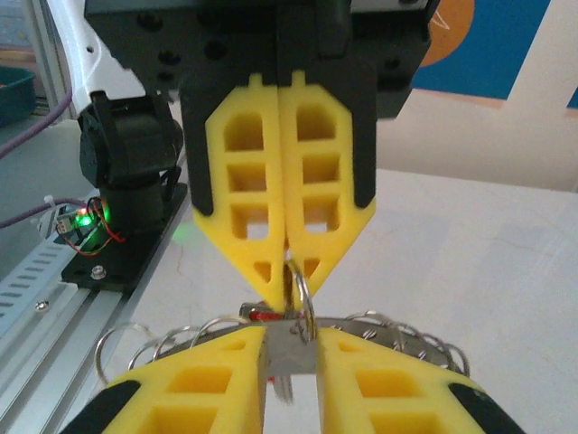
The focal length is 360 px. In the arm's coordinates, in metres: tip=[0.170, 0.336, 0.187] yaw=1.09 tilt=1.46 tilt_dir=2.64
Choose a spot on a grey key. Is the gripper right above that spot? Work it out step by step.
Grey key: at (291, 353)
Where the gripper would land: (290, 354)
Offset right in the picture: about 0.001 m
Offset up in the picture: about 0.002 m
Picture right, in the arm's axes = (cos(yaw), sin(yaw)) = (cos(1.09), sin(1.09)) = (0.462, 0.887)
Picture up, in the arm's axes = (-sin(yaw), cos(yaw)) = (-0.887, 0.462)
Move = offset right * picture right + offset up * picture up = 0.001 * (0.462, 0.887) + 0.002 * (-0.887, 0.462) = (-0.001, 0.002) m
Target = tip + move = (0.170, 0.336) + (-0.001, 0.002) = (0.169, 0.338) m
Distance to move = sqrt((-0.001)^2 + 0.002^2) = 0.002 m
Lined up (within 0.02 m)? 0.002 < 0.02, so yes
